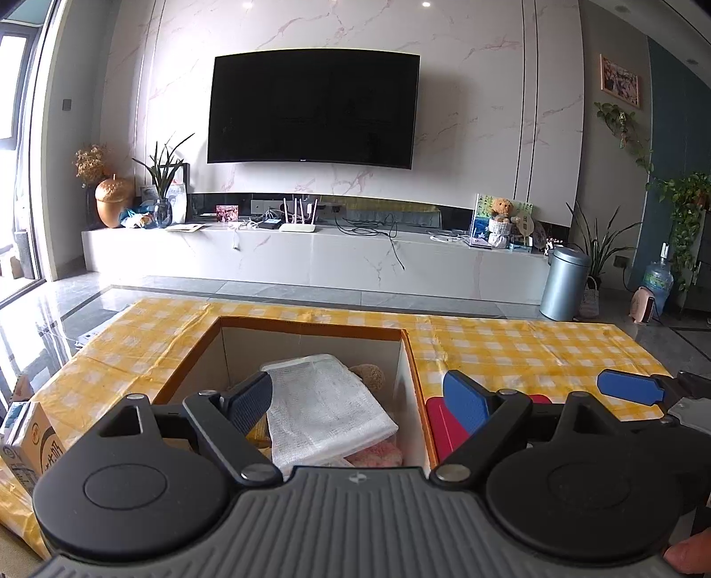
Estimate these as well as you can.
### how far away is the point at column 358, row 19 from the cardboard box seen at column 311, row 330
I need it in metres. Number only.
1.96

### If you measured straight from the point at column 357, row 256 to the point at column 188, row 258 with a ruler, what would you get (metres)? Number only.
0.98

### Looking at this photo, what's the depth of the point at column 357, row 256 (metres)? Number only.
1.72

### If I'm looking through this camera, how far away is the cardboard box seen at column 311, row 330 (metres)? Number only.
0.35

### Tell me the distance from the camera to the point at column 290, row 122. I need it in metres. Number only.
1.58

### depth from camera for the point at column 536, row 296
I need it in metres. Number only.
1.78

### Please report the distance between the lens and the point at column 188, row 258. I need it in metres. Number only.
1.74

